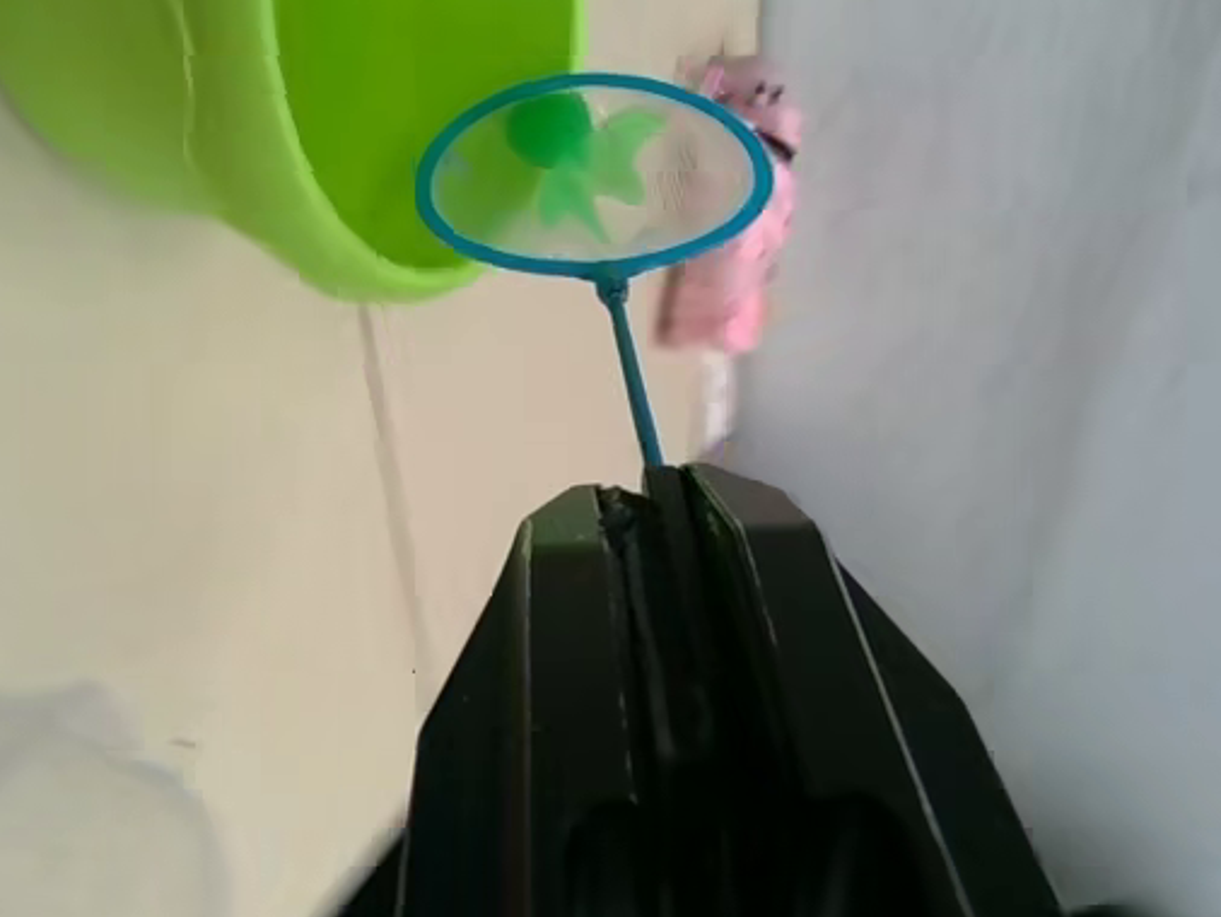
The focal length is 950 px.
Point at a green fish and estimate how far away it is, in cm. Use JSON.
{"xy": [551, 131], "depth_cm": 20.5}
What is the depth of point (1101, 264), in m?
0.63
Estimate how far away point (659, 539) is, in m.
0.08
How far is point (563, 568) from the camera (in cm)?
7.1
